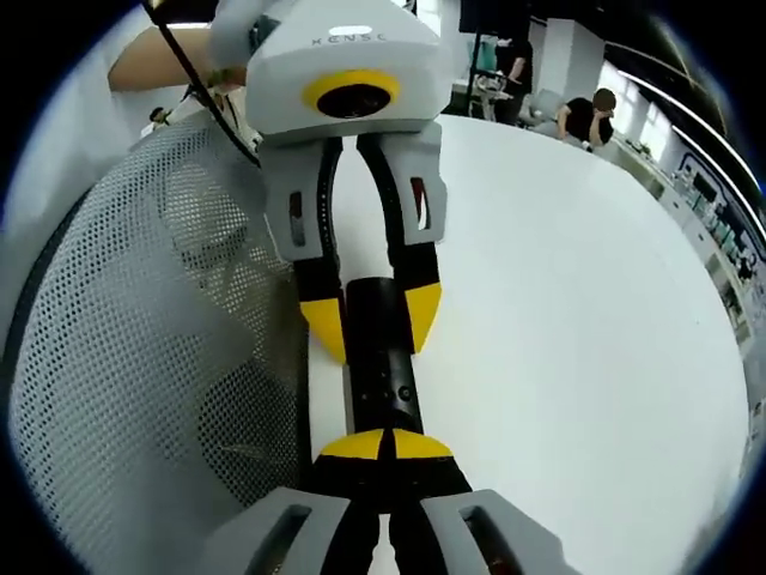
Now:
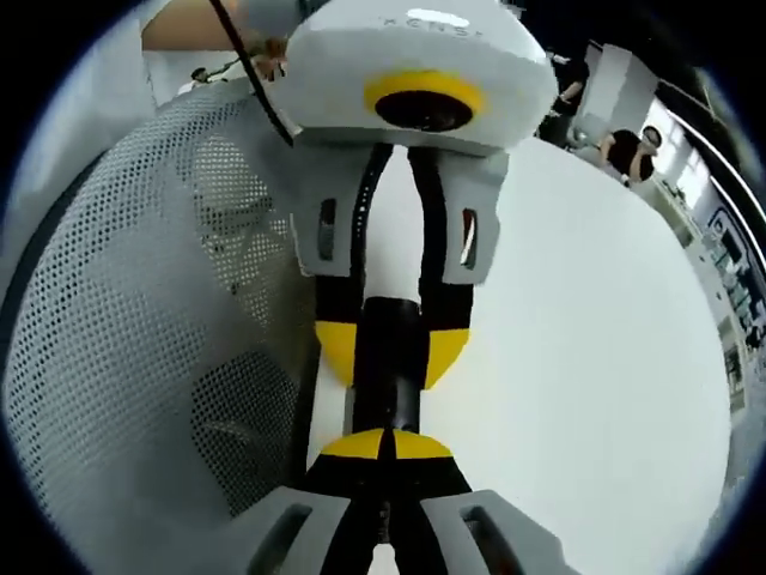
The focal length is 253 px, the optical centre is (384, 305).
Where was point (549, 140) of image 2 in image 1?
[505, 122]
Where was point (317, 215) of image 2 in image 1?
[287, 209]
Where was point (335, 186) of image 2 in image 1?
[298, 180]
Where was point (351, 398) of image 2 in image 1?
[347, 375]
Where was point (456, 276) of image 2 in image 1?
[416, 236]
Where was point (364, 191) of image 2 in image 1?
[323, 180]
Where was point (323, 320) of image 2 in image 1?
[307, 301]
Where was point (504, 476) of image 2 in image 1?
[512, 432]
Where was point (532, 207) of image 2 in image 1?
[491, 184]
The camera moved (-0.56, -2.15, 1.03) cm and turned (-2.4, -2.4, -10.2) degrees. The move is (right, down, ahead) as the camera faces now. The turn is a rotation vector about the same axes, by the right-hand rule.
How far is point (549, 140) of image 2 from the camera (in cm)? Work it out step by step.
In image 1: (505, 122)
Lens distortion: too large to triangulate
Depth by eye: about 143.6 cm
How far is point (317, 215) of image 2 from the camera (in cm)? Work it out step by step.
In image 1: (287, 209)
Lens distortion: too large to triangulate
Depth by eye: about 9.8 cm
